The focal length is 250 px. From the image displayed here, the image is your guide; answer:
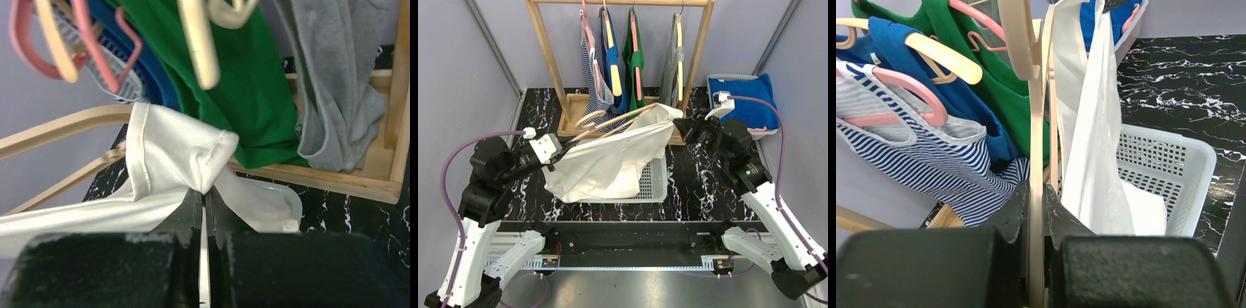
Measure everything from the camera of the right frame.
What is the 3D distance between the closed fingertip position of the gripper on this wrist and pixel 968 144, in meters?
0.240

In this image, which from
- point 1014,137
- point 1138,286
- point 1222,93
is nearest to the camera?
point 1138,286

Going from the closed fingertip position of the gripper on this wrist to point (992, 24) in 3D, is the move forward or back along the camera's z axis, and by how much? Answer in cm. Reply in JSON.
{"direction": "forward", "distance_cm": 14.8}

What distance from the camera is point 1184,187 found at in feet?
1.624

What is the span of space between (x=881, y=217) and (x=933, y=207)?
0.148 meters

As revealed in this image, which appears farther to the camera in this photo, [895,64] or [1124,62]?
[1124,62]

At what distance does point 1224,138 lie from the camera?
1.715 ft

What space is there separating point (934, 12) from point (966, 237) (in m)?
0.351

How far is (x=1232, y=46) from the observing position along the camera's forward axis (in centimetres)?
64.5

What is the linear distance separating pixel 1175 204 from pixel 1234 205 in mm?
97

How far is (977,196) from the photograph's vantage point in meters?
0.598

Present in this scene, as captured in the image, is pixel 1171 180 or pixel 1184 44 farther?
pixel 1184 44

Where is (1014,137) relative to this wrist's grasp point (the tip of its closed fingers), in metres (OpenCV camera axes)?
(-0.054, -0.057, 0.361)

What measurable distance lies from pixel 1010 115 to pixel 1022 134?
5.1cm

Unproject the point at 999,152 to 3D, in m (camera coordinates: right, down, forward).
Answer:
(-0.080, -0.008, 0.474)

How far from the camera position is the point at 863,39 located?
1.109 feet

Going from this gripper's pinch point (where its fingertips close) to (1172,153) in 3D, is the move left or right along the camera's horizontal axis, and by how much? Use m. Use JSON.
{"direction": "right", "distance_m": 0.251}

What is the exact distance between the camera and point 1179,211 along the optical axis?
0.471 m

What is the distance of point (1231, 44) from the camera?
0.648 m

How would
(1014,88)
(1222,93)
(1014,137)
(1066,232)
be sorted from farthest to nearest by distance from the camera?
(1222,93)
(1014,137)
(1014,88)
(1066,232)

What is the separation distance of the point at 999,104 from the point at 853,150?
33.2 cm

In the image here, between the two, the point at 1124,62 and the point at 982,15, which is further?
the point at 1124,62

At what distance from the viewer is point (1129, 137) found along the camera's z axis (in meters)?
0.517

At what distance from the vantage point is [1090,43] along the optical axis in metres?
0.721

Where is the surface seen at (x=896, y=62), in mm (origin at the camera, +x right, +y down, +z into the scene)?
(-175, -114, 299)

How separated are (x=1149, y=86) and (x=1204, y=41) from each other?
0.206 m

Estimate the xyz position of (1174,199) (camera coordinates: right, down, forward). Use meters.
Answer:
(0.266, 0.087, 0.497)
